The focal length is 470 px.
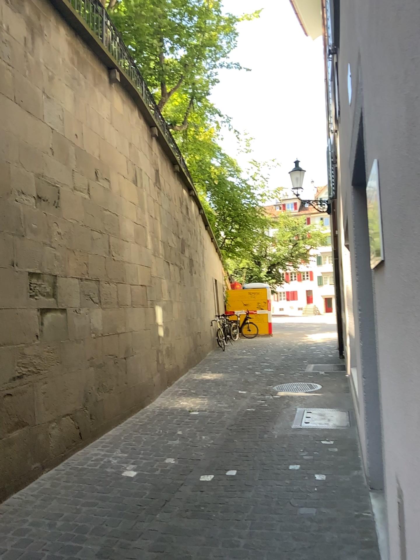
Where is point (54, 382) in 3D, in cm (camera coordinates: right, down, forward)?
(-137, 92, 411)

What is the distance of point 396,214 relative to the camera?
37.2 inches

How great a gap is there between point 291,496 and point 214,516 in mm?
560

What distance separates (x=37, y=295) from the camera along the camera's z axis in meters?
3.96

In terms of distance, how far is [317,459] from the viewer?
3834mm

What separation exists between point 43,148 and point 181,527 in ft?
11.1

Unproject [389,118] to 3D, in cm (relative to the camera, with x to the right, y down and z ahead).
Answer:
(39, -35, 103)

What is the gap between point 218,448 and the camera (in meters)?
4.27

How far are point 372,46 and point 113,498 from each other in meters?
3.19

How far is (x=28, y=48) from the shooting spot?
4281mm

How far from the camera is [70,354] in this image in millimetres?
4410

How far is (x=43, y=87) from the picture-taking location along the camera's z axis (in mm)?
4539

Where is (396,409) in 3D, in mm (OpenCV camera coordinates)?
(426, 301, 1076)

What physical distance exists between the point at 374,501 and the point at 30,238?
324 cm

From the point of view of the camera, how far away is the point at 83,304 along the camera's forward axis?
473 centimetres

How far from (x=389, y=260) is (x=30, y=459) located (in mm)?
3474

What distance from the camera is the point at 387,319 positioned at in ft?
3.77

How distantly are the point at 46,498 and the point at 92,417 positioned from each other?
4.56 feet
